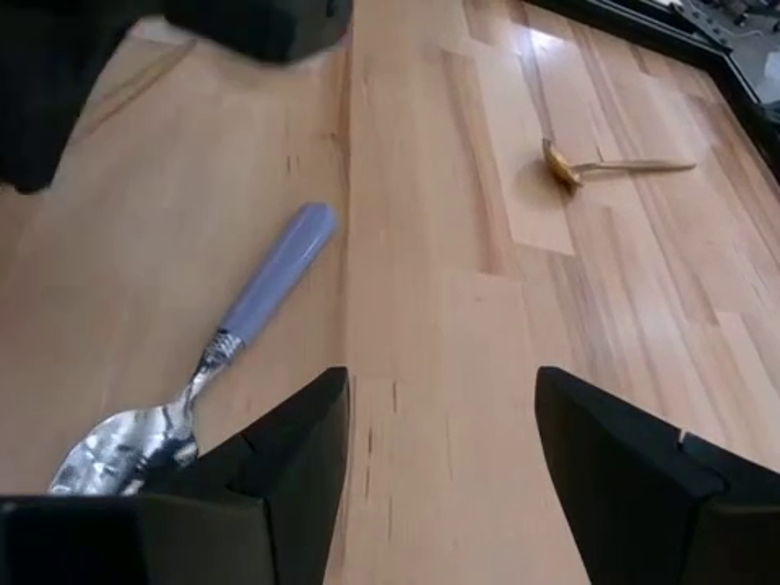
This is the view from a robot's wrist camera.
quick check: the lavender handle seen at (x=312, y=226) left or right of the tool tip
From the hand's current position, the lavender handle seen at (x=312, y=226) is to the left.
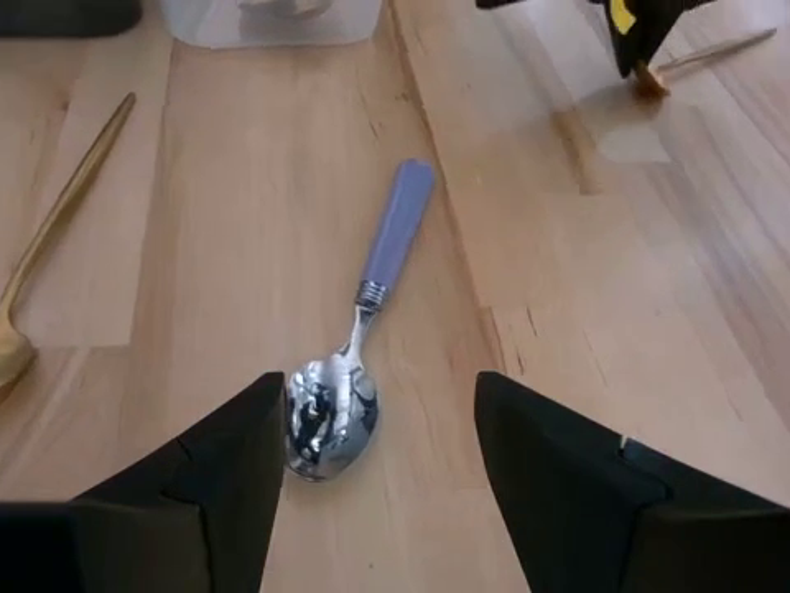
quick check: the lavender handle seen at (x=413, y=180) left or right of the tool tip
From the hand's current position, the lavender handle seen at (x=413, y=180) is to the right.
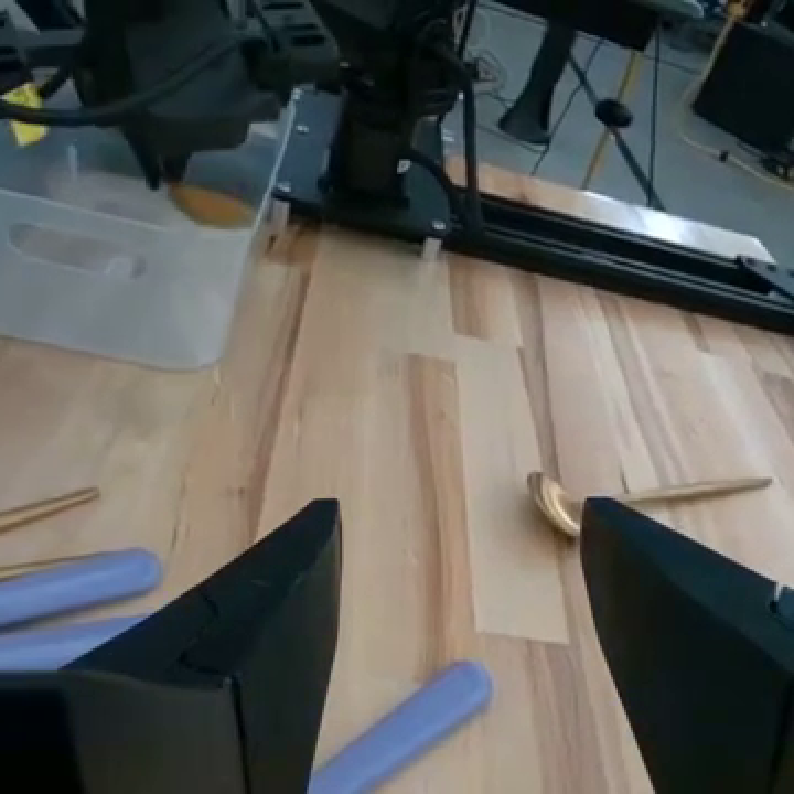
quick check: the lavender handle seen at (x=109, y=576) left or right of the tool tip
From the hand's current position, the lavender handle seen at (x=109, y=576) is to the left.
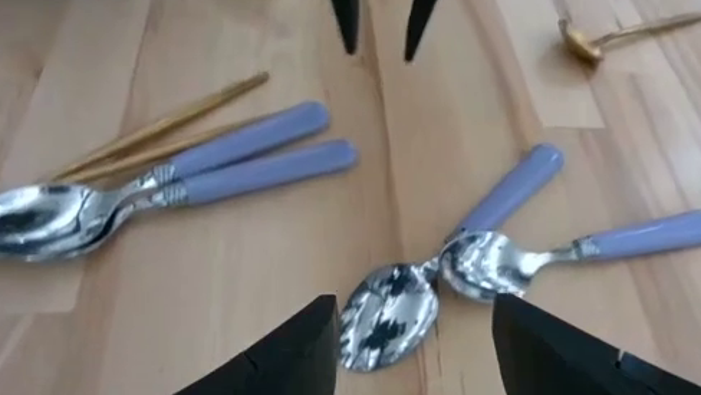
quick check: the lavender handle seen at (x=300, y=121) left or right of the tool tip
From the hand's current position, the lavender handle seen at (x=300, y=121) is to the left.
